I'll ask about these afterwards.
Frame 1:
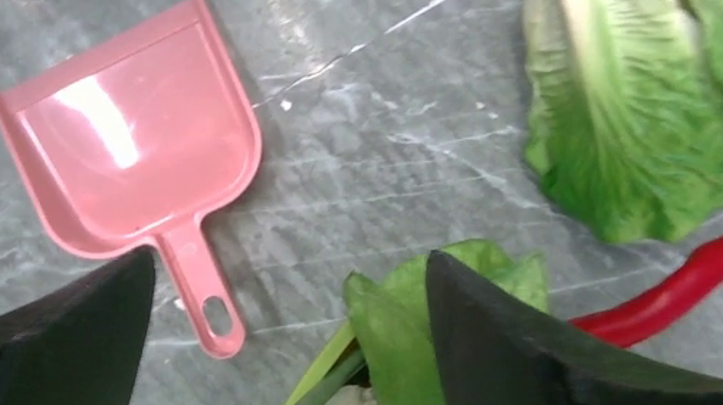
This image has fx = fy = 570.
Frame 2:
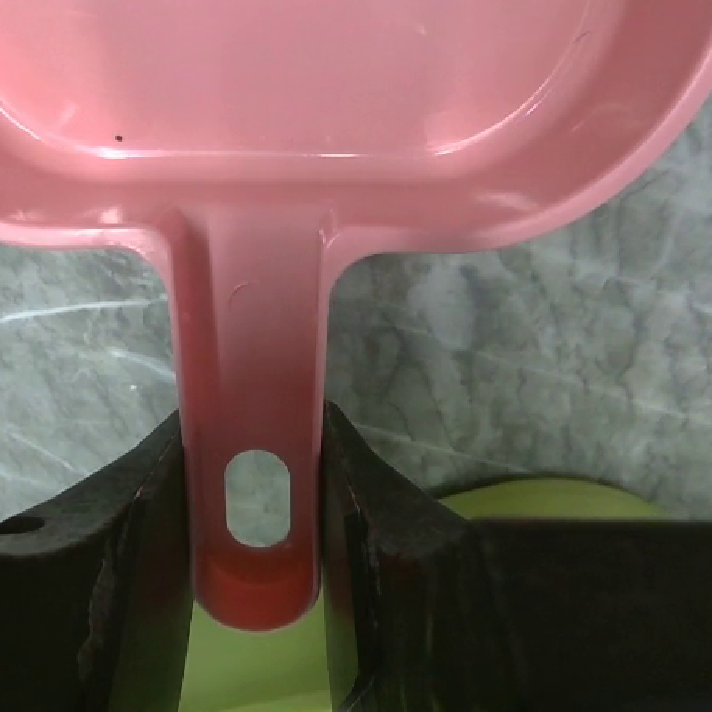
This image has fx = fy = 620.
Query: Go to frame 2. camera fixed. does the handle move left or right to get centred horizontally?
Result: right
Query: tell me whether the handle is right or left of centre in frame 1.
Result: left
